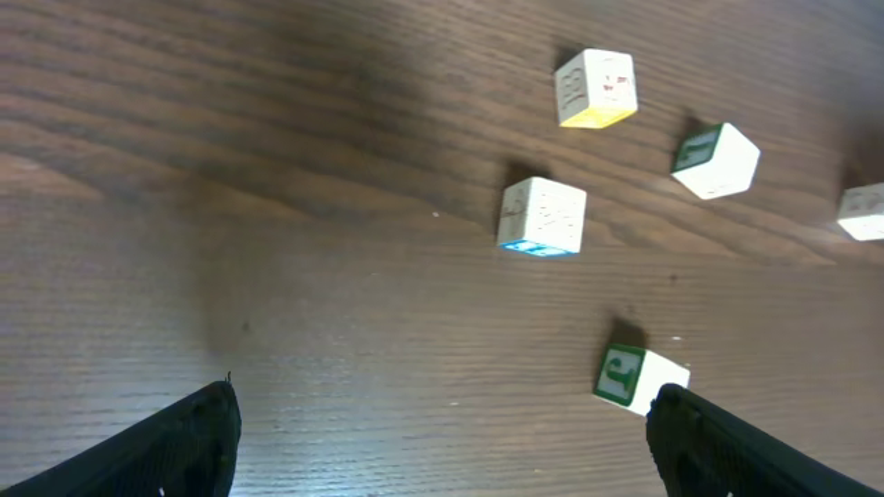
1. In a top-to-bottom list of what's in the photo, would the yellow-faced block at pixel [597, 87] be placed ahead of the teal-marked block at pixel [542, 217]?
yes
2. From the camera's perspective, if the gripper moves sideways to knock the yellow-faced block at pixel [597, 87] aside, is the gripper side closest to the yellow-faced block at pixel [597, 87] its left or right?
right
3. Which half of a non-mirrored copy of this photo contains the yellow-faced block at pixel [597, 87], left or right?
right
